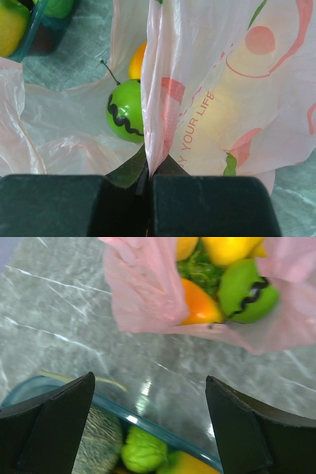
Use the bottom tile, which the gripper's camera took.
the netted grey-green fruit seen at (98, 444) offset left or right:
6 cm left
end effector tip to the small green fruit seen at (143, 451) distance:
15 cm
